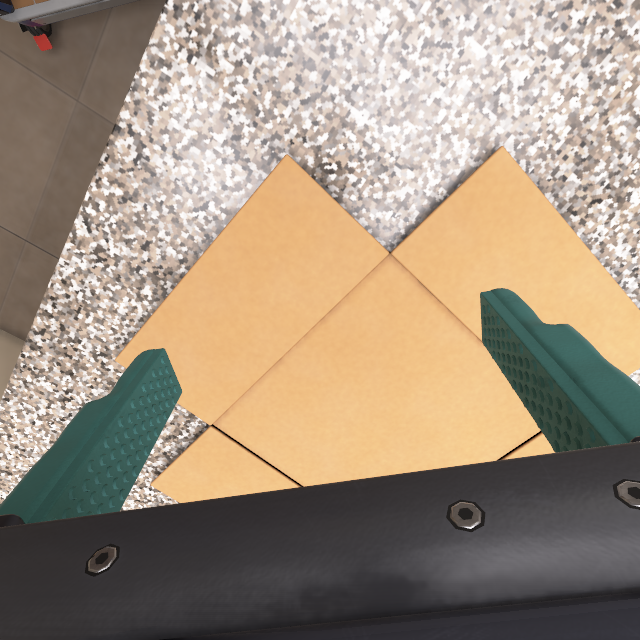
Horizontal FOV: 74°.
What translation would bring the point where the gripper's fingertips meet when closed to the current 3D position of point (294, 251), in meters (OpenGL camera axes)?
(-0.019, 0.059, -0.159)

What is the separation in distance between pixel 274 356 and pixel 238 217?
0.115 m

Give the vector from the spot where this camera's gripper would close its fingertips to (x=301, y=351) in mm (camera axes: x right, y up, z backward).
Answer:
(-16, -17, -199)

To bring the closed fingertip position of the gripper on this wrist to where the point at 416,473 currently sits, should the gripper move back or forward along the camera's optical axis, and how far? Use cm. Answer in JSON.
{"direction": "back", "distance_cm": 9.0}

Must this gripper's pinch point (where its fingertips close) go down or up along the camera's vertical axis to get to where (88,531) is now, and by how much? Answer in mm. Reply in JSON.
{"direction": "down", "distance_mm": 24}

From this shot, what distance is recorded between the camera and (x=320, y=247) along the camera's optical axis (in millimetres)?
310

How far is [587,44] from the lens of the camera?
263mm

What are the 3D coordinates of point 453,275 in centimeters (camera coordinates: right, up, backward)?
(9.9, 3.3, -31.7)

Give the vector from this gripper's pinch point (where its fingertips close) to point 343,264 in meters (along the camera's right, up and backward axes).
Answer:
(0.017, 0.050, -0.163)

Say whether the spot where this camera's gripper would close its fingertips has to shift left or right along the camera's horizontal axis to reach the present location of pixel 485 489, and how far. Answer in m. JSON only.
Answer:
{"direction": "right", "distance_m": 0.022}

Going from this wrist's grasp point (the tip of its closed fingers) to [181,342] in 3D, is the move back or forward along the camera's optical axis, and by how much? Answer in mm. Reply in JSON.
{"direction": "forward", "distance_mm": 194}

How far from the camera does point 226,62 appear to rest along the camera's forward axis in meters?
0.270

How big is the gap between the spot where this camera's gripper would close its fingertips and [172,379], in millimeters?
55

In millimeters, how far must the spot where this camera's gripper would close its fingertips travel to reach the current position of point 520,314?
65

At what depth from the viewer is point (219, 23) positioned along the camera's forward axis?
0.262 metres

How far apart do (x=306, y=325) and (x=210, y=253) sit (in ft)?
0.298

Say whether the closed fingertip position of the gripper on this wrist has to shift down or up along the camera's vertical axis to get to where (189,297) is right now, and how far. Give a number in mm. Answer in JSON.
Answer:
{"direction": "up", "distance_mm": 26}

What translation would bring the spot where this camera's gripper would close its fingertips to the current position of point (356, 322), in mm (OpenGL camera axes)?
(28, 7, -187)

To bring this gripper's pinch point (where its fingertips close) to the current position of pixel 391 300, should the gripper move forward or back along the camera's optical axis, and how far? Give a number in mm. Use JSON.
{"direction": "forward", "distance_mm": 178}

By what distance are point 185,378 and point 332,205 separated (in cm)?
18.9
